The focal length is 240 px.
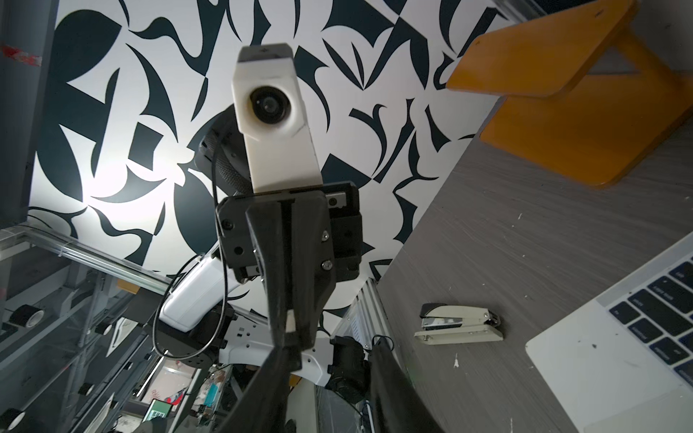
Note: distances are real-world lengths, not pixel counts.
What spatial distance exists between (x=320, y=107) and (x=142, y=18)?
1.335 feet

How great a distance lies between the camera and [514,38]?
36.2 centimetres

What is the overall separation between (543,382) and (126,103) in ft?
2.914

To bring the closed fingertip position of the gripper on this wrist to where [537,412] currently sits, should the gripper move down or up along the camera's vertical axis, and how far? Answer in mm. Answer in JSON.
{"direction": "down", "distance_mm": 153}

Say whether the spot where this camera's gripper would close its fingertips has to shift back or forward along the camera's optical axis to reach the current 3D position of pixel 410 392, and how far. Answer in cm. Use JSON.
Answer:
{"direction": "back", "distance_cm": 2.7}

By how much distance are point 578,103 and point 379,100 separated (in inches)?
14.63

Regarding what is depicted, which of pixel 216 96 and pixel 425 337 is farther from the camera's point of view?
pixel 216 96

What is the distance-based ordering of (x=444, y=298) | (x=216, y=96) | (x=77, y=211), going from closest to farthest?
(x=444, y=298) < (x=216, y=96) < (x=77, y=211)

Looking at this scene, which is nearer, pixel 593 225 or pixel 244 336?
pixel 593 225

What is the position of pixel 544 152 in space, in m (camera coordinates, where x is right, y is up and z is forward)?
(0.344, 0.102, 0.395)

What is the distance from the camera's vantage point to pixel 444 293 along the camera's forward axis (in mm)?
468

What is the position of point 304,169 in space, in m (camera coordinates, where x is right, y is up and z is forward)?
(-0.019, 0.029, 0.156)

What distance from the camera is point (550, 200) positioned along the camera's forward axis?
0.362 m

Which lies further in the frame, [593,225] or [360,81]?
[360,81]

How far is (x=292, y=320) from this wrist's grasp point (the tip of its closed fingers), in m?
0.021

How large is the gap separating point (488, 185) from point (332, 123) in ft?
1.252

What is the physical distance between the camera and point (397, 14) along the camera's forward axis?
553 mm

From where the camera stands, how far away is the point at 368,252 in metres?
0.756

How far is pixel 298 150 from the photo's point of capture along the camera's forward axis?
14.6 cm

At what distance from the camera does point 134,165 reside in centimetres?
61.1

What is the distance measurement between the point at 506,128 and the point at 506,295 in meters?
0.322

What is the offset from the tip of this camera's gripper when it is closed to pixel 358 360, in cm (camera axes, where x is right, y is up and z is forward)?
(4.4, -18.5, 33.6)

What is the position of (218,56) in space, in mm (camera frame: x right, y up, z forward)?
(-260, 343, 549)

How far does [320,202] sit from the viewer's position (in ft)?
0.464

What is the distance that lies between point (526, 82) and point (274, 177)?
34.3cm

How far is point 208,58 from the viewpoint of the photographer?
0.548 m

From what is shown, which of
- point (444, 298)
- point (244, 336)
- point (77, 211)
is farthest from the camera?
point (77, 211)
